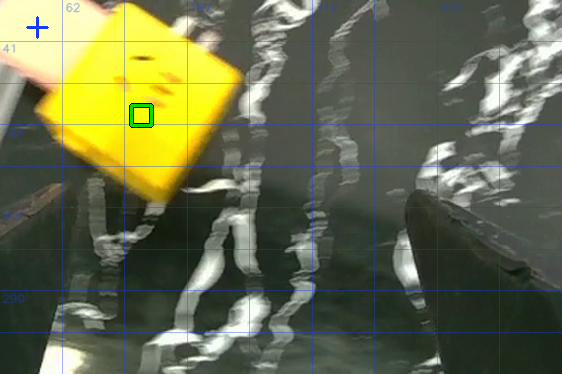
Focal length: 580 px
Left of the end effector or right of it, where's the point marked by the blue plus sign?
Left.

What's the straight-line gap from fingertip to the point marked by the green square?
About 9.6 centimetres from the point marked by the green square.

